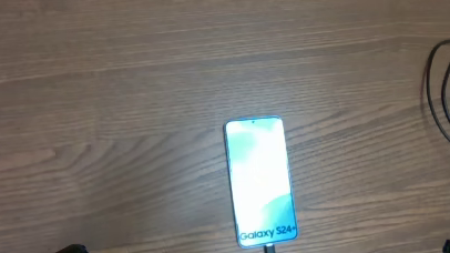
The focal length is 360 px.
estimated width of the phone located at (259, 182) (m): 0.074
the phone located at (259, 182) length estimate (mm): 159
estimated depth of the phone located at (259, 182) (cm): 45.3
